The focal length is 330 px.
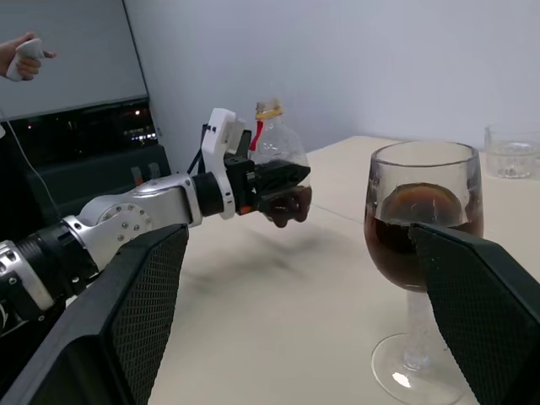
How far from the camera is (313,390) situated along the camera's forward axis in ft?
0.863

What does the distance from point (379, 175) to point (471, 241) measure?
133 mm

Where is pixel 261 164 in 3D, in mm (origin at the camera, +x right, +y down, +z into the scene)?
(-4, -43, 404)

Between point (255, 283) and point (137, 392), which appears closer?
point (137, 392)

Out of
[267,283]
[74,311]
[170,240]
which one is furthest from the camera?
[267,283]

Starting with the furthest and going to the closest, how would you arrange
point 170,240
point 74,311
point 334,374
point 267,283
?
1. point 267,283
2. point 334,374
3. point 170,240
4. point 74,311

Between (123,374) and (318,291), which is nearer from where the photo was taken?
(123,374)

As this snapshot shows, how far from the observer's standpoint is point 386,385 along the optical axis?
0.255 m

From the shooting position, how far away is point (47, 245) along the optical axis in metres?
0.276

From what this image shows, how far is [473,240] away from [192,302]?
0.346 m

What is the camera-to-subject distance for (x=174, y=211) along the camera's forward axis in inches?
13.68

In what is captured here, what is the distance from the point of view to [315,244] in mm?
454

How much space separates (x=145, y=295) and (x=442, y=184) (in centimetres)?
17.1

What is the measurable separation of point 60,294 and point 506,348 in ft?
1.026

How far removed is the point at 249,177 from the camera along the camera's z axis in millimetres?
383

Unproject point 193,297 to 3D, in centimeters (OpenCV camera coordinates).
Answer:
(-8.3, 11.4, 38.7)

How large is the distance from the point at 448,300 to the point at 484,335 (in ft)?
0.047

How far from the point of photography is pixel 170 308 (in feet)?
0.278

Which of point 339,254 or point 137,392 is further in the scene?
point 339,254

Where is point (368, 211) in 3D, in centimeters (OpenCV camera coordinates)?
(6.8, 0.8, 22.0)

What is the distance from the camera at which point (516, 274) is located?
0.217 feet

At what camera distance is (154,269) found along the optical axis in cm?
7.6

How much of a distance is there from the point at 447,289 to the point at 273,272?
0.337m
